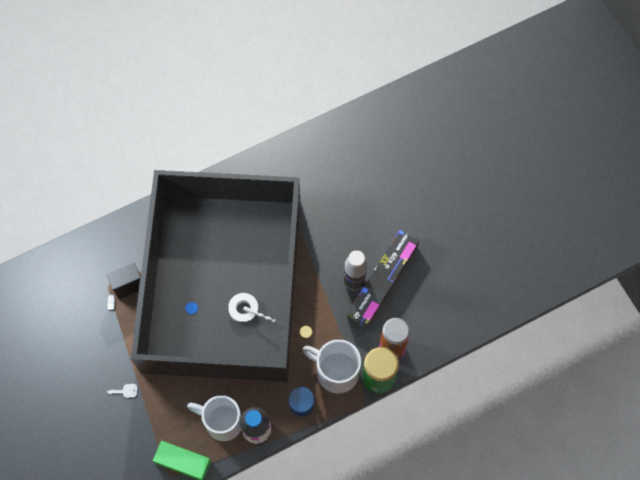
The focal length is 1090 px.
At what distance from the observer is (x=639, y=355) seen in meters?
3.08

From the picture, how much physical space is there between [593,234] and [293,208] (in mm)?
648

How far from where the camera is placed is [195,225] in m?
2.32

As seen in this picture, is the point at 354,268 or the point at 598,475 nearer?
the point at 354,268

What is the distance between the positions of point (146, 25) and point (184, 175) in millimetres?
1373

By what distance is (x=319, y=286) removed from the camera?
89.43 inches

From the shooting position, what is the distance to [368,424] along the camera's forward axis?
301.2 centimetres

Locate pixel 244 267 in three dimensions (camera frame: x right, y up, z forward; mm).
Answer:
(-159, -58, 2283)

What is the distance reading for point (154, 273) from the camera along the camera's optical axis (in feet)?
7.38

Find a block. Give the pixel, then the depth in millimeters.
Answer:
[182,460], 2116 millimeters

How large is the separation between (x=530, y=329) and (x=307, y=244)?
1.05 metres

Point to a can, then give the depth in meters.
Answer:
[380,370], 2.086 meters

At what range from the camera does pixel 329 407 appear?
218.2 cm

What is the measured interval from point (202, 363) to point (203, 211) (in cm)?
38.0

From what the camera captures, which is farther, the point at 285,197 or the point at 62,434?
the point at 285,197

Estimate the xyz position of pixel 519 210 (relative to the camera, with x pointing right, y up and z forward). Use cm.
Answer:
(42.8, 6.3, 233.2)

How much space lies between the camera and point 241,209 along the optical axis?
7.641 ft

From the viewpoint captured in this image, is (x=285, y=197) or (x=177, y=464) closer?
(x=177, y=464)

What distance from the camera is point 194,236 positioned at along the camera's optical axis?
7.571ft
